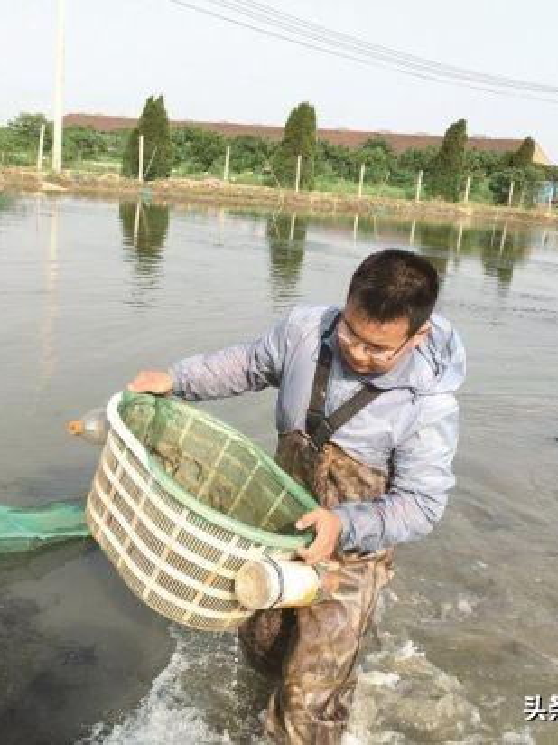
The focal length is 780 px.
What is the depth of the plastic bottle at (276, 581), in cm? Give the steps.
Edges: (233, 587), (320, 578)
Physical size ~ 25.9 cm
Size in pixels = sqrt((320 - 233)**2 + (587 - 578)**2) = 87 px
Distance = focal length * physical size / size in pixels = 780 * 25.9 / 87 = 232.2 cm
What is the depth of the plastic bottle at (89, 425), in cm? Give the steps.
Edges: (67, 426), (106, 426)
Physical size ~ 14.7 cm
Size in pixels = 106 - 67 = 39 px
Distance = focal length * physical size / size in pixels = 780 * 14.7 / 39 = 294.0 cm
